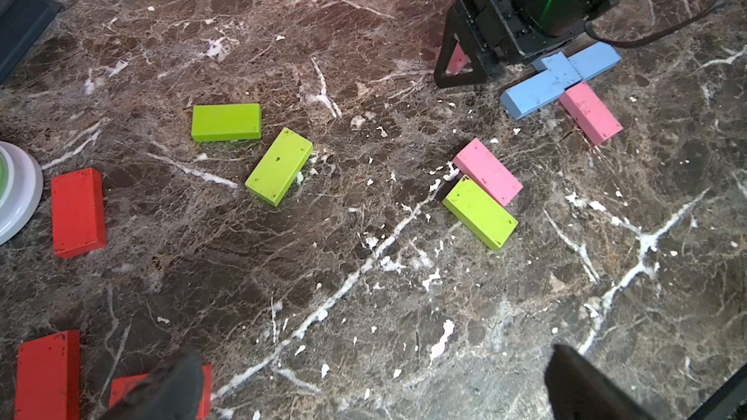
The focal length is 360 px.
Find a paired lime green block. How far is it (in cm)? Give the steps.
Pixel: (224, 122)
Endpoints: (192, 124), (260, 121)
Size in pixels = √((260 - 192)² + (124 - 121)²) = 68 px
True size ≈ 5.9 cm
Depth = focal length · true size / size in pixels = 360 · 5.9 / 68 = 31.2 cm
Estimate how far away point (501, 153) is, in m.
0.354
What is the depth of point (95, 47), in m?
0.350
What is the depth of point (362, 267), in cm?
29.9
